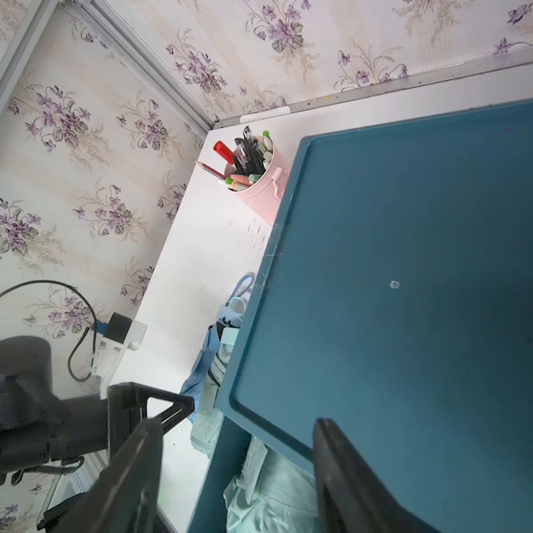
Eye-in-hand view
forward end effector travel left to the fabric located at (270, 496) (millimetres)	37
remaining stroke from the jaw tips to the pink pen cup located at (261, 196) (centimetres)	39.7
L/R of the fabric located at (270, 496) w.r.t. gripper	right
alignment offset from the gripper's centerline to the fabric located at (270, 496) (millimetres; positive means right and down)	23, 102
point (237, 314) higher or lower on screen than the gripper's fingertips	higher
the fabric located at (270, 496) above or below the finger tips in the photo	below
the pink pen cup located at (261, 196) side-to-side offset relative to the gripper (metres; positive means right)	0.046
